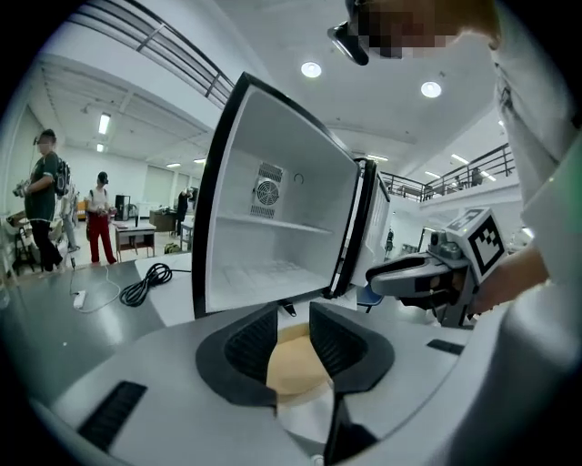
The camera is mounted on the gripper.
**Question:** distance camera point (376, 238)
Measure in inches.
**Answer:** Its depth is about 22.7 in.

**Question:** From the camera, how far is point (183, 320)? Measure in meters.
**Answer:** It's roughly 0.211 m from the lens.

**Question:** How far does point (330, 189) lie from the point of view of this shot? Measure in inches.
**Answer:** The depth is 18.6 in.

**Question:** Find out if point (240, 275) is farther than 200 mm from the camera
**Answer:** Yes.

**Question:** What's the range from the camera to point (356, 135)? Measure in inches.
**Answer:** It's roughly 181.2 in from the lens.

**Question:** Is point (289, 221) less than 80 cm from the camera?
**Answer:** Yes.

